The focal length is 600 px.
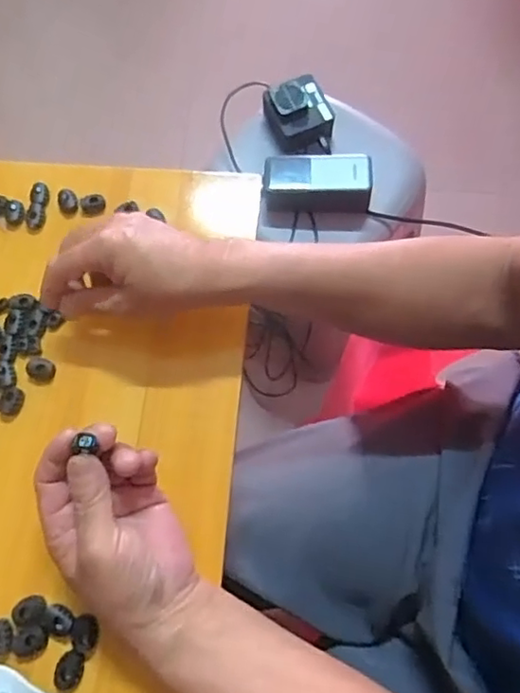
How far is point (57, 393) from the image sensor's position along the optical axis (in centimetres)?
48.2

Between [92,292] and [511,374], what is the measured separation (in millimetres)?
382

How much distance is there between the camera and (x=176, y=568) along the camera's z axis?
0.41 meters

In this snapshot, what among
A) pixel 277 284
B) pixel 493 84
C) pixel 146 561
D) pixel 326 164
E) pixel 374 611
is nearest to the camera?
pixel 146 561

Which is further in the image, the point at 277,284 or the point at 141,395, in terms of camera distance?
the point at 141,395

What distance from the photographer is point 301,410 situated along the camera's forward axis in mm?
988

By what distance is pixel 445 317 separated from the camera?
0.43m

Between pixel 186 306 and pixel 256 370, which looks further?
pixel 256 370

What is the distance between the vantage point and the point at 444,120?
1.16 metres

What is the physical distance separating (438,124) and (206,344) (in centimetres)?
88.2

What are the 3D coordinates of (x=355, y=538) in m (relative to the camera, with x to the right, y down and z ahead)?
(0.079, 0.155, 0.529)

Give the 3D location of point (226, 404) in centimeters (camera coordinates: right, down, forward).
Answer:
(-2.7, 4.3, 49.7)

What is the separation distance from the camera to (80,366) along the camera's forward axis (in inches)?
19.23

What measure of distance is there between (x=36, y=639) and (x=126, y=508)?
106mm

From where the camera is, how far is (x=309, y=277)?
42.8 cm

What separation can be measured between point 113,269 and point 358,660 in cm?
39.3

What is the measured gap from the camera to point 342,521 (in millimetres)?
530

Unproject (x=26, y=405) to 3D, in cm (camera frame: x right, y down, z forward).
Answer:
(-18.5, 4.3, 47.9)

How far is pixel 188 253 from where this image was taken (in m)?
0.42

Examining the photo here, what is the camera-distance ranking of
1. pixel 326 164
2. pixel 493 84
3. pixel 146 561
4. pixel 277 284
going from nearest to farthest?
pixel 146 561 → pixel 277 284 → pixel 326 164 → pixel 493 84

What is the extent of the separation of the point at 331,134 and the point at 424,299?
42.3cm

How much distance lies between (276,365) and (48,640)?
0.48 metres

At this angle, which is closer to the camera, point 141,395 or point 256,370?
point 141,395
